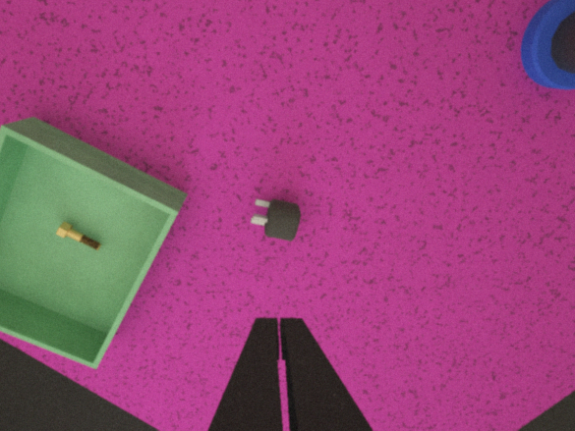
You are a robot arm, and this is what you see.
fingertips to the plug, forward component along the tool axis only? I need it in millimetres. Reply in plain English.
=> Approximately 242 millimeters.
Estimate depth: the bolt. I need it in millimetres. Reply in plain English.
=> Roughly 432 millimeters.
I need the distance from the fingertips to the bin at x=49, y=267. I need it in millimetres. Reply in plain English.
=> The fingertips are 400 millimeters from the bin.
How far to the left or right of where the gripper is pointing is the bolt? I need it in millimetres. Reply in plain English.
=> From here, 212 millimeters left.
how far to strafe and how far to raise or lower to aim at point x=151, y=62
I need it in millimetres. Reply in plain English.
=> Shift 115 millimeters left and 107 millimeters up.
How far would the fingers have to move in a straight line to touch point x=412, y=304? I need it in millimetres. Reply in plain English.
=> I'd put it at 384 millimeters.
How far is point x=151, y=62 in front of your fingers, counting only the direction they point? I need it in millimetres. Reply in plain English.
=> 275 millimeters or so.
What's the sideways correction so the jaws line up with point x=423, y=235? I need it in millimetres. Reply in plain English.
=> About 181 millimeters right, I think.
